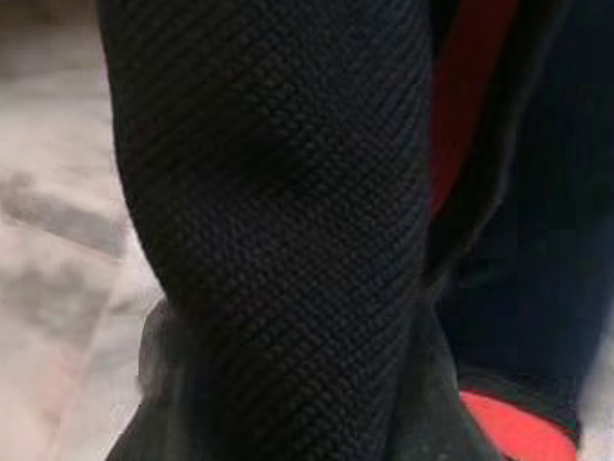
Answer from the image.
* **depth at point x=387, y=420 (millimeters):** 60
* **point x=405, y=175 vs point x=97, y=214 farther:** point x=97, y=214
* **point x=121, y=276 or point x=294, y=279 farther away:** point x=121, y=276
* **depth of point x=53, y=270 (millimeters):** 947
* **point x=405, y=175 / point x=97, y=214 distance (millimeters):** 1007
